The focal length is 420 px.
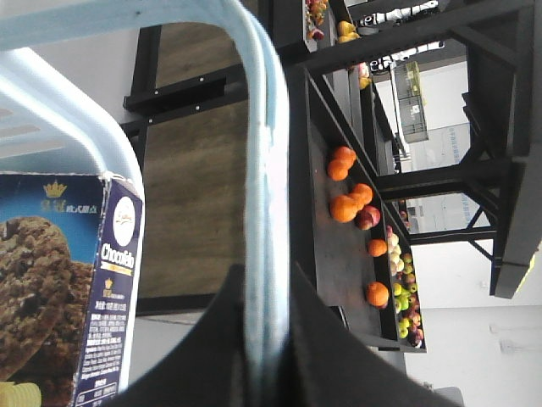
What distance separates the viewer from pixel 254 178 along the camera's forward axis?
0.308 ft

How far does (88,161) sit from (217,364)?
0.671 feet

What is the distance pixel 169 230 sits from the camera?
1221mm

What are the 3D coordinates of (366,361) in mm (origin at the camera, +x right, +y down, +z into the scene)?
(17, 29, 70)

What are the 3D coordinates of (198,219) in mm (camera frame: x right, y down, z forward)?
(-178, 97, 1186)

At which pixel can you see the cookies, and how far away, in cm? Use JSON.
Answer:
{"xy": [63, 287], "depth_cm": 23.5}

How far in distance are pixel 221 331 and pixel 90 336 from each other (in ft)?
0.603

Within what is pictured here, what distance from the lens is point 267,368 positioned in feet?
0.259

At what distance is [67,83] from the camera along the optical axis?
0.215m

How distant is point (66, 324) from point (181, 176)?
104.5 centimetres

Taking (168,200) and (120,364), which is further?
(168,200)

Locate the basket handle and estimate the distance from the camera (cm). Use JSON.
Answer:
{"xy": [262, 152], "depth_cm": 9.6}

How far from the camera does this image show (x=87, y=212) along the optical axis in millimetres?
236

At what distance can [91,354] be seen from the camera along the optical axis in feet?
0.764

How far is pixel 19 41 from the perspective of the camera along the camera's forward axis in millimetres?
164

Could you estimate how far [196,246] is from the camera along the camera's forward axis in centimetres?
116.4

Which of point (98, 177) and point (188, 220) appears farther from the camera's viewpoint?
point (188, 220)

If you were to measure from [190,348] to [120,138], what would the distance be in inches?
7.76

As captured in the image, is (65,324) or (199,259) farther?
(199,259)
